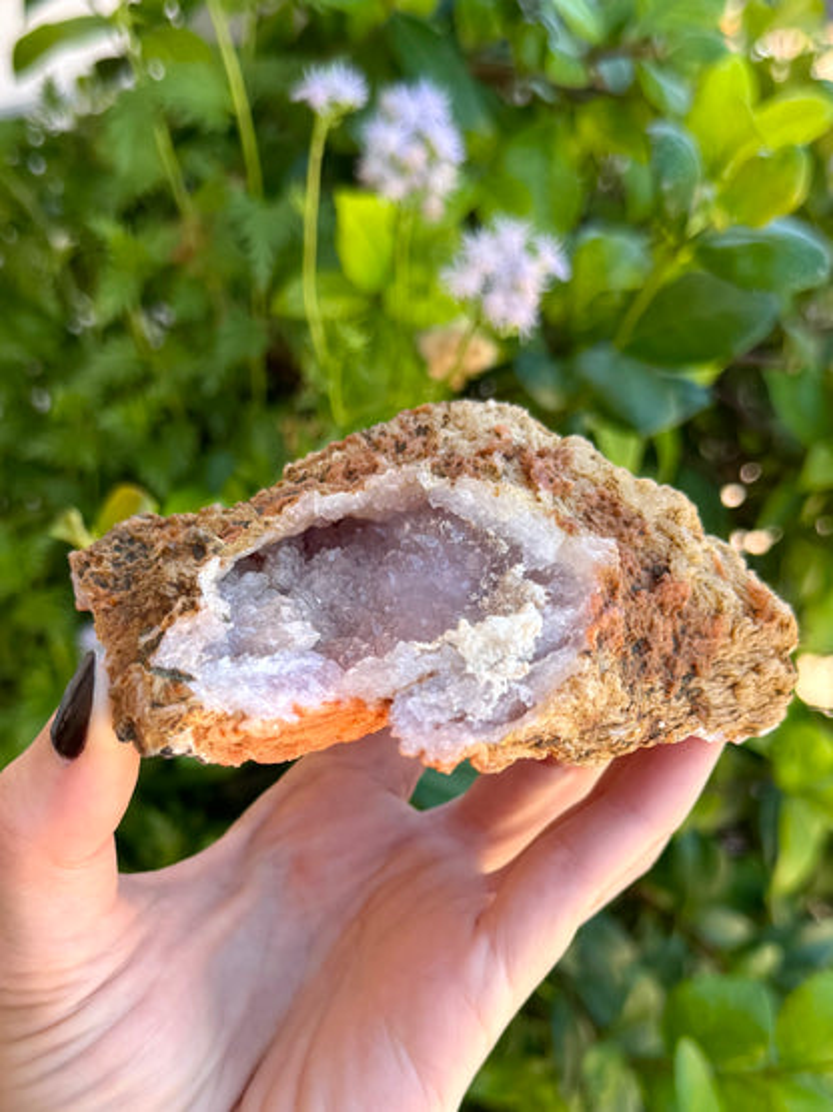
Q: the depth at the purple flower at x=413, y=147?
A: 48 centimeters, roughly.
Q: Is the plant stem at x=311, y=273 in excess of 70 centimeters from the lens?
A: no
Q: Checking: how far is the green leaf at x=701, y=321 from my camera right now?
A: 50 centimeters, roughly.
